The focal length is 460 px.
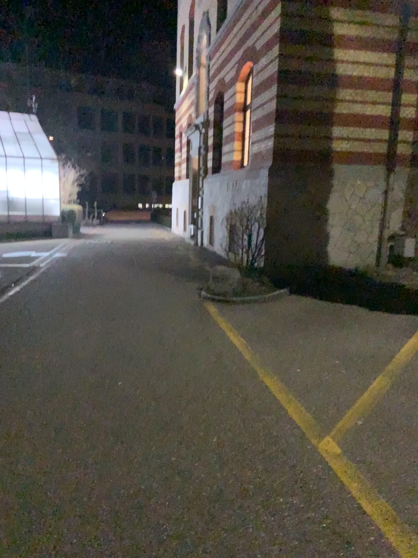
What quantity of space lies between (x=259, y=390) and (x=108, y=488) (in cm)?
166

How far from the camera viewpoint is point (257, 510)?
2371mm

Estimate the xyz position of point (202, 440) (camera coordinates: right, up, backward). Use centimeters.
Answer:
(-4, -111, -308)

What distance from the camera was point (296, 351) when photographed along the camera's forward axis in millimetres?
4871

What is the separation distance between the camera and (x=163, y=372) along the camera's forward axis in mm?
4328

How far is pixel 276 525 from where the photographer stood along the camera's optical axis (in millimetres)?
2258

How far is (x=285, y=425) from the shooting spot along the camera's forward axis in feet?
10.8

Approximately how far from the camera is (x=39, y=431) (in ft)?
10.6

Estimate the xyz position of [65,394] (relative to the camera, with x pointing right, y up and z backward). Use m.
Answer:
(-1.18, -1.01, -3.84)

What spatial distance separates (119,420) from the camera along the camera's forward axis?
337 cm

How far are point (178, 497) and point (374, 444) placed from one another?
1364 mm

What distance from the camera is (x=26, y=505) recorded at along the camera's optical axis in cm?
242

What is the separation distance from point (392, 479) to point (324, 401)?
3.53 ft

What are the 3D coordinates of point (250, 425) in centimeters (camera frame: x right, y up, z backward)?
(30, -108, -329)

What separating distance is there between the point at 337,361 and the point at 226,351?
116 cm

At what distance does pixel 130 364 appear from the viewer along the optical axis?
4551 millimetres
